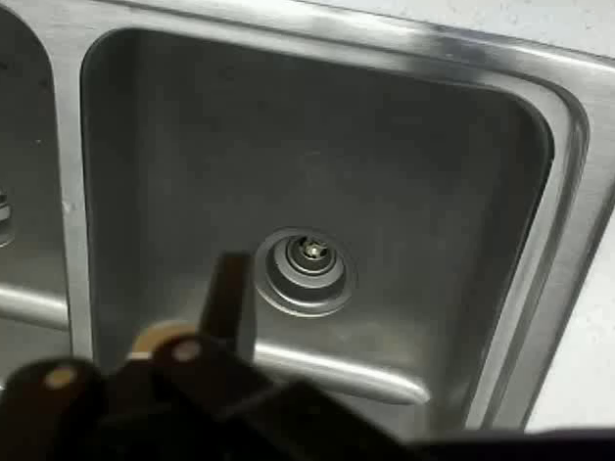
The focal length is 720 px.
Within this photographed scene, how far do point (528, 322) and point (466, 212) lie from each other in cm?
13.1

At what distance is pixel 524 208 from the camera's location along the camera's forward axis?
21.24 inches

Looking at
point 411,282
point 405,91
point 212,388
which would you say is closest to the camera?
point 212,388

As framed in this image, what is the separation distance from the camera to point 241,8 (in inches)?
19.48

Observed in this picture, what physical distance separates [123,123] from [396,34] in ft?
0.882

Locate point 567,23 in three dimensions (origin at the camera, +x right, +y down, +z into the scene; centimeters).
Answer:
(16.8, -13.4, 46.0)

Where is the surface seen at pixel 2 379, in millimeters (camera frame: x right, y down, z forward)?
(-329, 160, 784)

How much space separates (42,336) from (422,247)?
0.452 meters

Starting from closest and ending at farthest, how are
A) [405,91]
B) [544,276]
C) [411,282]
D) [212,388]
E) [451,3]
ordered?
[212,388]
[451,3]
[544,276]
[405,91]
[411,282]

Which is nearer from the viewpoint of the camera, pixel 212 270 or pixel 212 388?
pixel 212 388

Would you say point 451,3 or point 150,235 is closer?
point 451,3

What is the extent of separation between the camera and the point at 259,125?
65.8cm

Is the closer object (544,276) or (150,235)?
(544,276)

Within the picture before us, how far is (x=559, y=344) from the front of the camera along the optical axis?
579 millimetres

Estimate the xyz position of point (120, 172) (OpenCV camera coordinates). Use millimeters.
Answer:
(-169, -53, 649)

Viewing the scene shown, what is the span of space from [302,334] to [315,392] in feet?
2.258

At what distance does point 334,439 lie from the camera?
0.090 meters

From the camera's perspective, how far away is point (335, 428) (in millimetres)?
92

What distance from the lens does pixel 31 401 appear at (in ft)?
0.339

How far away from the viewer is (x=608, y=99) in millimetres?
470

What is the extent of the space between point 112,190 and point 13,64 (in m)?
0.170

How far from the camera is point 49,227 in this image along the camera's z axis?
791mm

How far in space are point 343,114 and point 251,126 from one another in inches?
3.45
